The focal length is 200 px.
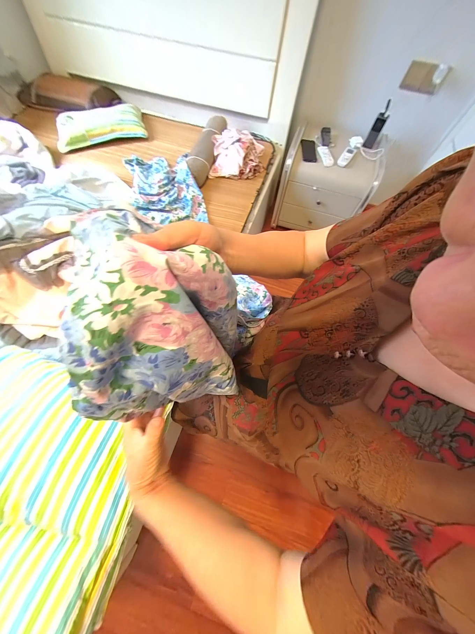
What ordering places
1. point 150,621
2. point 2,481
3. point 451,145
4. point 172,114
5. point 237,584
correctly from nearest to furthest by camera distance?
point 237,584, point 2,481, point 150,621, point 451,145, point 172,114

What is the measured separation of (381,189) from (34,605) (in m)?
1.958

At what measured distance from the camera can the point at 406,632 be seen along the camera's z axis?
0.129 m

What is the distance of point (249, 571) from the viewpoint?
22.3cm

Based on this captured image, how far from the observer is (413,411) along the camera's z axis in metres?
0.161

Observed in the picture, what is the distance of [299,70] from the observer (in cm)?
96.8

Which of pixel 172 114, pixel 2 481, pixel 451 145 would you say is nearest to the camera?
pixel 2 481

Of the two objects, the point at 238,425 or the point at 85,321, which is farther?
the point at 238,425

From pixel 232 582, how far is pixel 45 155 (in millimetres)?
1690

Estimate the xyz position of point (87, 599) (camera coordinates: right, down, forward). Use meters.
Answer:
(-0.284, 0.535, 0.384)

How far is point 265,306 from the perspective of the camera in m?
0.588

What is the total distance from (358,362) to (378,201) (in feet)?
5.000

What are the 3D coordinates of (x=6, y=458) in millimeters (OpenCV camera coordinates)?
(-435, 265, 381)

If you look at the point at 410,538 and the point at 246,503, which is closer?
the point at 410,538

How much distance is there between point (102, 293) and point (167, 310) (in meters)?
0.051

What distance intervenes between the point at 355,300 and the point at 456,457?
160 mm

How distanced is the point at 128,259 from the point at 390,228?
267 millimetres

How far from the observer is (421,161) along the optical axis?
3.694 ft

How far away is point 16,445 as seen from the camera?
0.398m

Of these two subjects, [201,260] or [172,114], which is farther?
[172,114]

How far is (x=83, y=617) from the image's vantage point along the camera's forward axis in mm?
377

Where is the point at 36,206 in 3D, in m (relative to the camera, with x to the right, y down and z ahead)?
(-0.700, -0.384, 0.707)

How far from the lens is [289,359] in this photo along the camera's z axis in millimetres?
305
